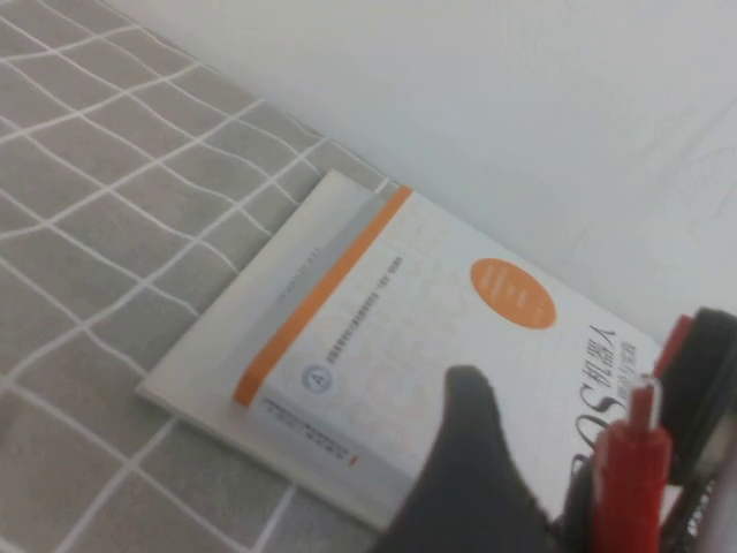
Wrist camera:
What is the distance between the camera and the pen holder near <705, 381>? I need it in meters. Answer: 0.156 meters
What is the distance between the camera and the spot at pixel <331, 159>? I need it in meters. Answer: 0.443 meters
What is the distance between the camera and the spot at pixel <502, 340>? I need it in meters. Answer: 0.339 meters
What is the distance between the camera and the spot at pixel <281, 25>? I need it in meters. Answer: 0.453 meters
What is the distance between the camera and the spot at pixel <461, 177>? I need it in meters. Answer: 0.457 meters
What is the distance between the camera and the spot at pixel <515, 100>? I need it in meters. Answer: 0.423 meters
